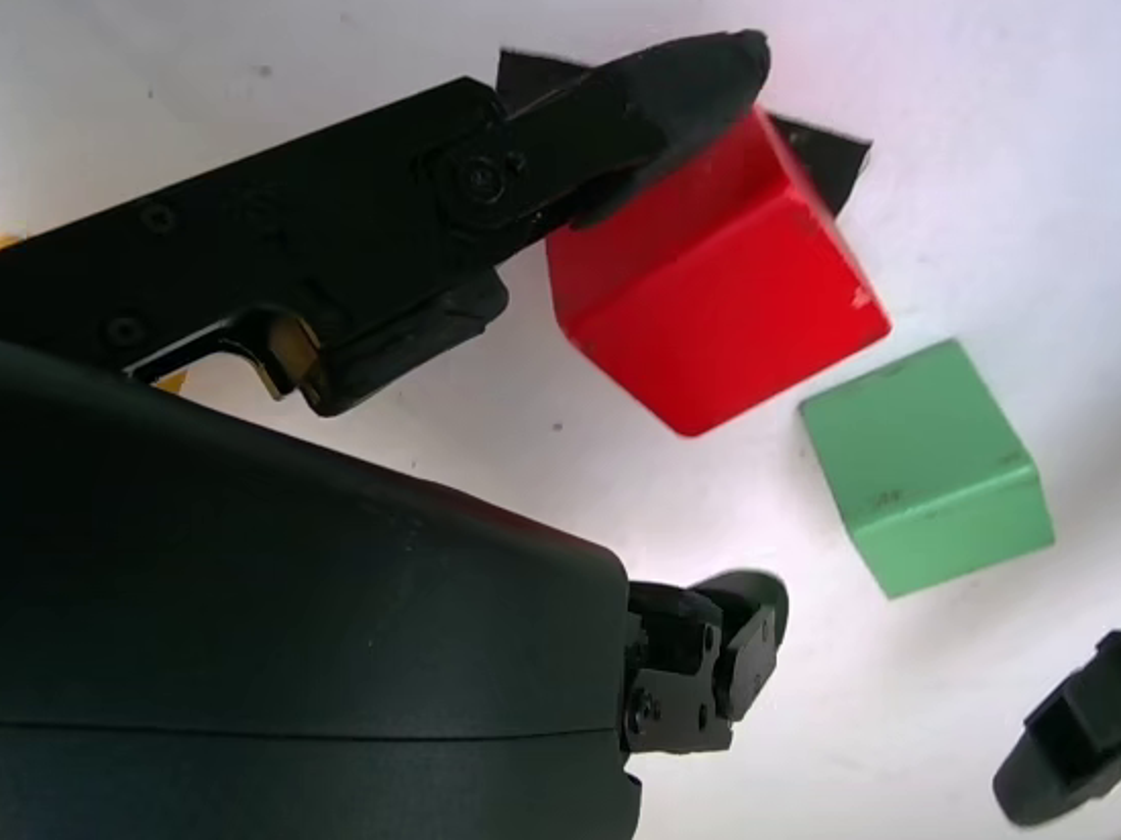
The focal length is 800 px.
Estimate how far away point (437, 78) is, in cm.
15.7
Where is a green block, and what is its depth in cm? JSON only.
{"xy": [930, 474], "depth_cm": 20.4}
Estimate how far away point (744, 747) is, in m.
0.459
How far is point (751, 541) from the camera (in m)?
0.295
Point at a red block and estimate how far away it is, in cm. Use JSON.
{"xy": [718, 290], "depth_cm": 13.6}
